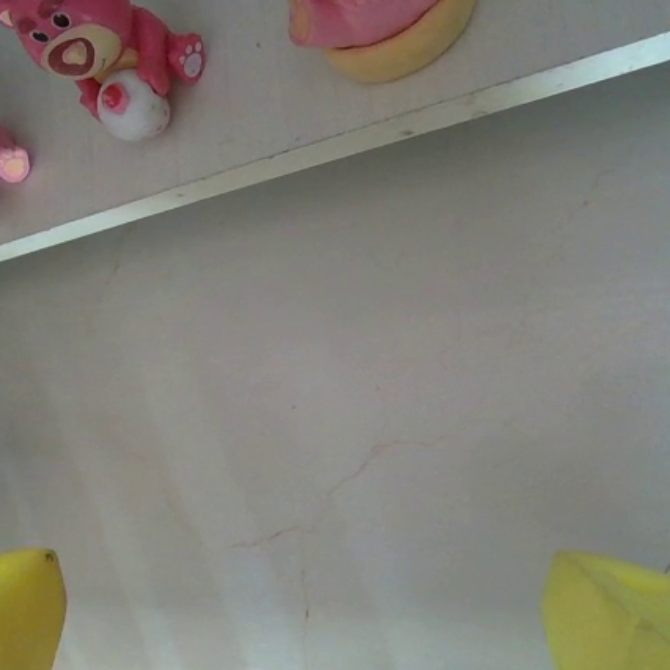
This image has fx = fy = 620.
Which side should I shove the pink bear at pixel (84, 30) from, left or right, so it slides out of the frame across the closer side edge?
Answer: right
A stop to keep the pink bear at pixel (84, 30) from being dragged toward the gripper should go on which side of the pink bear at pixel (84, 30), right or left, in the camera's view?
Answer: right
